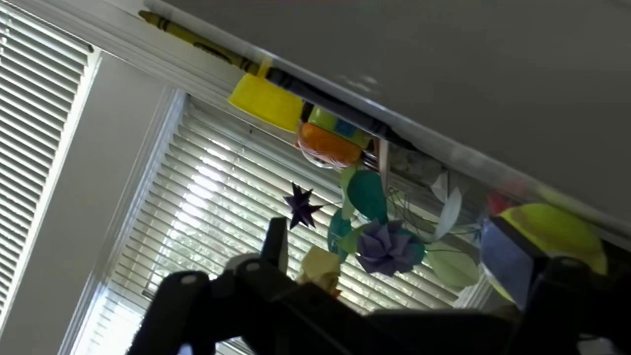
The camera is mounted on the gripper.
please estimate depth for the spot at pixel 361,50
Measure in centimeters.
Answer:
13.4 centimeters
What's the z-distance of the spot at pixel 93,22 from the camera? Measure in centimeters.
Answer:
61.0 centimeters
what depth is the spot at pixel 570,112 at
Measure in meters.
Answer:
0.126 meters
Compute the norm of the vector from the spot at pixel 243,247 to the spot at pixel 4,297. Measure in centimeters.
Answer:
50.1 centimeters
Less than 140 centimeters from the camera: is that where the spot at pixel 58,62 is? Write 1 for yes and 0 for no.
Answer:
1
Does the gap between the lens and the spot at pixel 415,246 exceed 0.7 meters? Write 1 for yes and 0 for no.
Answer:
0
